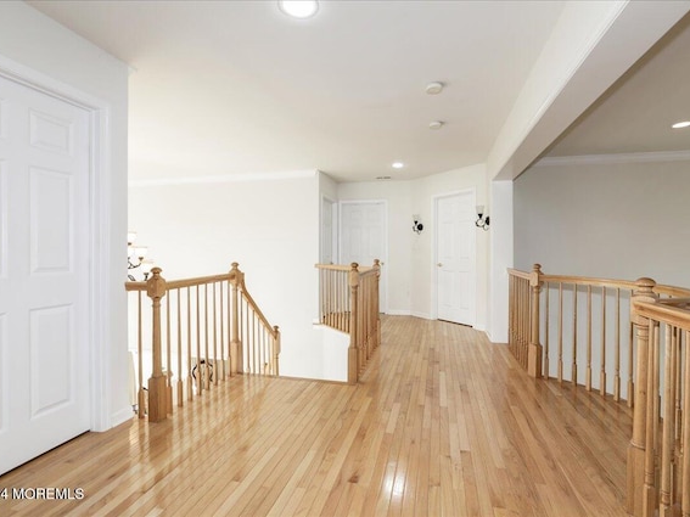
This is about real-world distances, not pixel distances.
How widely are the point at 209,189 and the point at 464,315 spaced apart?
4688mm

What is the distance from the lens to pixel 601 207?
15.0 feet

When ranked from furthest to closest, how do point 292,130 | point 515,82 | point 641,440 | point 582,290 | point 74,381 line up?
point 582,290
point 292,130
point 515,82
point 74,381
point 641,440

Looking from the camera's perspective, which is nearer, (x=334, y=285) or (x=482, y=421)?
(x=482, y=421)

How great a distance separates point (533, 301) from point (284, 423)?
8.06ft

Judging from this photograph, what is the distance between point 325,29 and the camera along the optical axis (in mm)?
1958

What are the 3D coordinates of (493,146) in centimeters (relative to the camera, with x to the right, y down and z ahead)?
(177, -133, 400)

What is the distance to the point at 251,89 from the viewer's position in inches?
105

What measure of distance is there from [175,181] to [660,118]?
6.54 m

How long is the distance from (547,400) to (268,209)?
14.7 feet

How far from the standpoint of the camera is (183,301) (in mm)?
5837

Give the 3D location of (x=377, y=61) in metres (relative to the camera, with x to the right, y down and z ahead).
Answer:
(0.22, -1.32, 2.27)

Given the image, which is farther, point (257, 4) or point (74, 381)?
point (74, 381)

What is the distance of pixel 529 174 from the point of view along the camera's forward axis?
474 cm

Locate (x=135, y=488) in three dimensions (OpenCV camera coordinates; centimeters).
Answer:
(-101, 111, 166)

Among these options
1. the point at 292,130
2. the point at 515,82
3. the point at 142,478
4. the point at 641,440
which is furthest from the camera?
the point at 292,130

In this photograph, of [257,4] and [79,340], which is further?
[79,340]

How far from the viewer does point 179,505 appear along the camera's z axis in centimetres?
154

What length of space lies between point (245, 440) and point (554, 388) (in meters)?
2.52

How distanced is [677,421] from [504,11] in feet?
6.93

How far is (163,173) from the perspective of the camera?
551cm

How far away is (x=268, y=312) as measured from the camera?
558 centimetres

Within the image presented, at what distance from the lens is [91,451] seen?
6.47 feet
